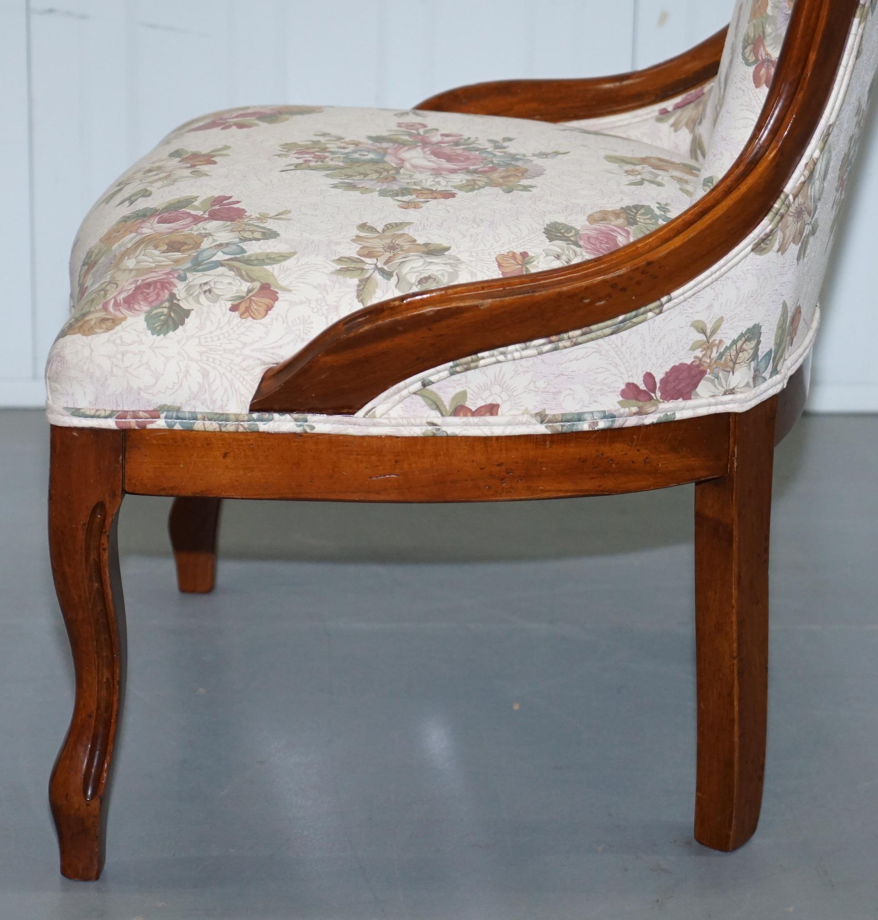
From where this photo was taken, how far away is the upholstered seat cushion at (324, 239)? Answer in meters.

Approx. 1.25m.

